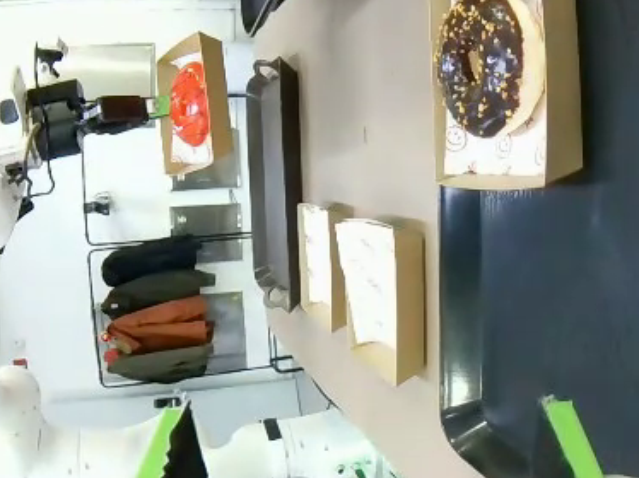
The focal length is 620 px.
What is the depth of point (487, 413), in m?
0.444
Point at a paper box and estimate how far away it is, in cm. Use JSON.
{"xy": [402, 308], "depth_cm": 53.6}
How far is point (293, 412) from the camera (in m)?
4.694
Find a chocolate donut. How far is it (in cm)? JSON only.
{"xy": [489, 60], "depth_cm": 34.6}
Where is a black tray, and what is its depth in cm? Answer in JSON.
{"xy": [636, 291], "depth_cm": 29.7}
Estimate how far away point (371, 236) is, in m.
0.602
